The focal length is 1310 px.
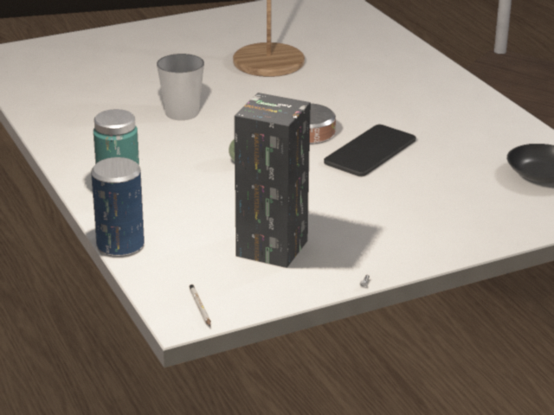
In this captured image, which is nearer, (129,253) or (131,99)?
(129,253)

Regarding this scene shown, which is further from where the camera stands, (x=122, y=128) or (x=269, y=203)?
(x=122, y=128)

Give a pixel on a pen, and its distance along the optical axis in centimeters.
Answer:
[200, 304], 166.9 centimeters

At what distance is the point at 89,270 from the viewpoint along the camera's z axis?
310.4 centimetres

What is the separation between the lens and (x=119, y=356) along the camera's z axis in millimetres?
2810

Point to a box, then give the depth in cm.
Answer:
(272, 178), 169.7 cm

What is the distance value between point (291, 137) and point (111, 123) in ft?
1.01

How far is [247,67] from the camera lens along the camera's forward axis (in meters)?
2.30

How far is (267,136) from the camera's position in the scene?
166.9cm

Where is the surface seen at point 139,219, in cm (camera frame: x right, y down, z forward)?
(-18.5, 1.6, 176.8)

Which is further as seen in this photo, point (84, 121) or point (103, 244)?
point (84, 121)

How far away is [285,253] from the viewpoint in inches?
68.75

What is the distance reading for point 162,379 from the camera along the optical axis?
8.990 feet

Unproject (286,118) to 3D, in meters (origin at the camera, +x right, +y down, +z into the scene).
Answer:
(0.013, -0.113, 1.666)

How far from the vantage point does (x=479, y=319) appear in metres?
2.94

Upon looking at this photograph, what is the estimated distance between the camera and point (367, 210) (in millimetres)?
1892

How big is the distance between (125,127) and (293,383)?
1042mm

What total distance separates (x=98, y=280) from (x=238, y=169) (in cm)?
142.1

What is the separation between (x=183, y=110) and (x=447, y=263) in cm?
57.5
